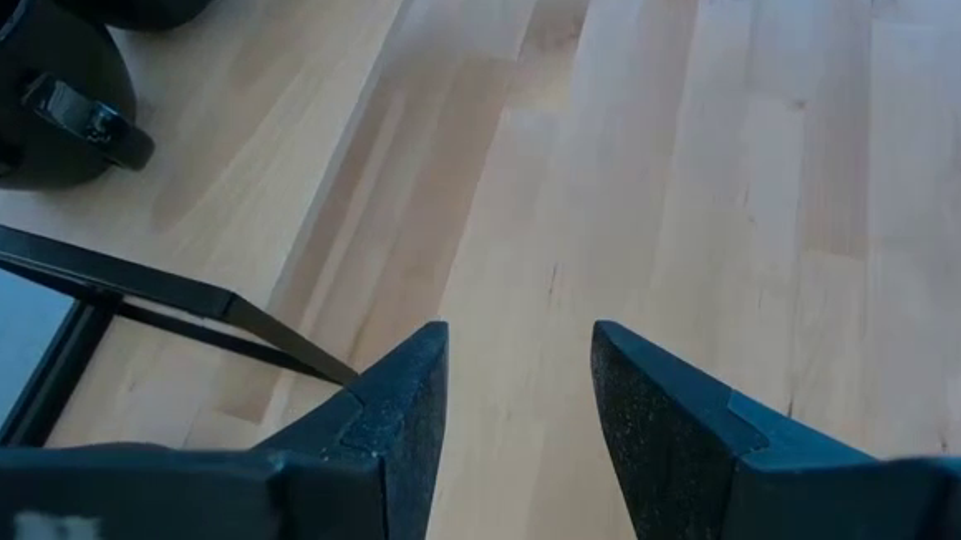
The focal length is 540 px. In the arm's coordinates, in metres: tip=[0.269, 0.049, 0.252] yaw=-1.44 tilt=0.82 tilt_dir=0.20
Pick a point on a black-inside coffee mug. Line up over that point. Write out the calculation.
Black-inside coffee mug: pixel (35, 98)
Where the gripper would land: (516, 461)
Error right in the picture ≈ -0.187 m
Error up in the picture ≈ 0.115 m
Picture right, in the arm's axes = (cos(yaw), sin(yaw)) = (cos(-1.44), sin(-1.44)) = (0.130, -0.991)
Picture up, in the arm's axes = (-sin(yaw), cos(yaw)) = (0.991, 0.130)
Move = error right × picture right + error up × picture up = -0.187 × (0.130, -0.991) + 0.115 × (0.991, 0.130) = (0.090, 0.200) m
Target = tip + move = (0.269, 0.049) + (0.090, 0.200) = (0.359, 0.249) m
Distance to move = √(0.090² + 0.200²) = 0.219 m
Lined up before moving (within 0.02 m)? 0.219 ≥ 0.02, so no
